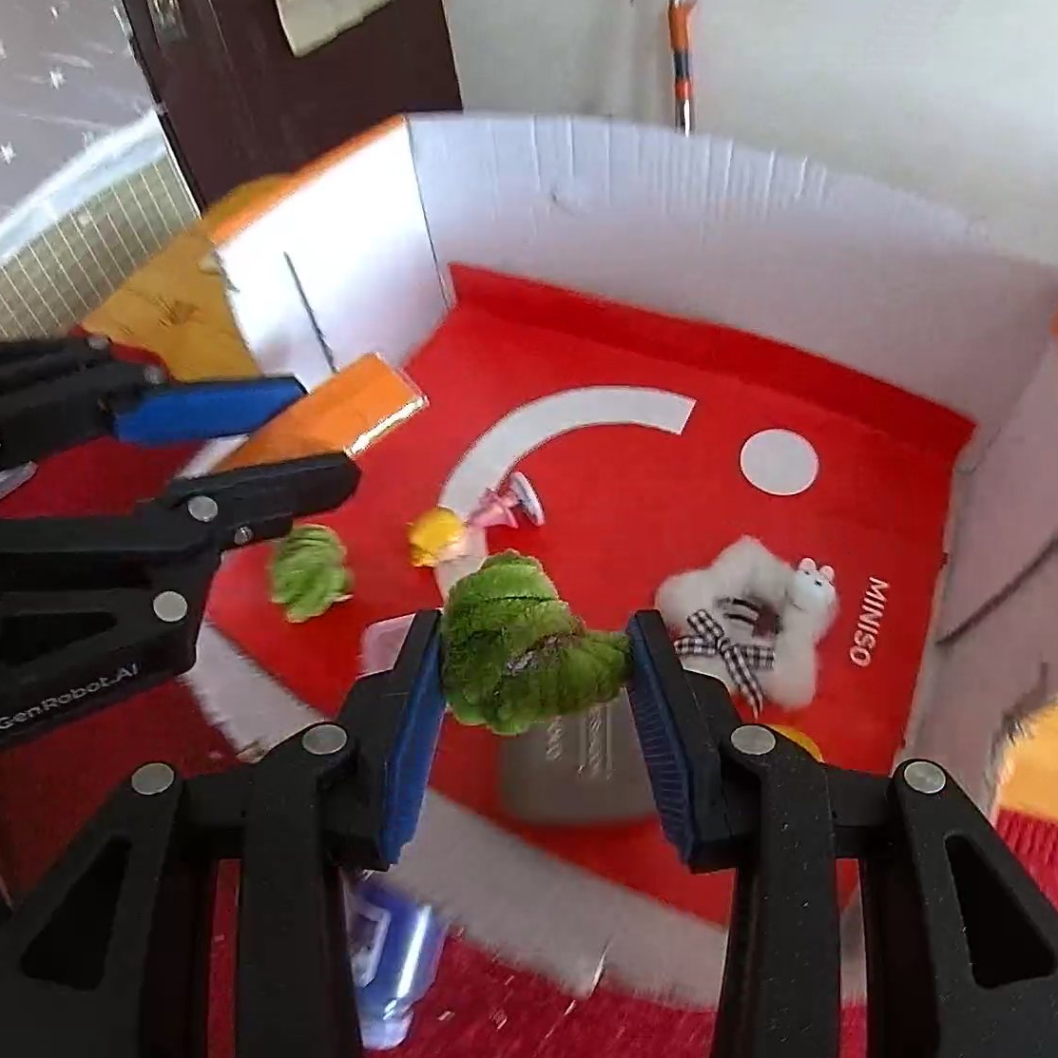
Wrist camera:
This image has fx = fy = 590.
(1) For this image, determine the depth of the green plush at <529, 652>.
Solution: 10.0cm.
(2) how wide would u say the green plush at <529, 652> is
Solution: 3.3cm.
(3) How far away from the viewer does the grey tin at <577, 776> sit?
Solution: 14.0cm.
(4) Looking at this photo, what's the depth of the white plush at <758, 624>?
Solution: 16.7cm.
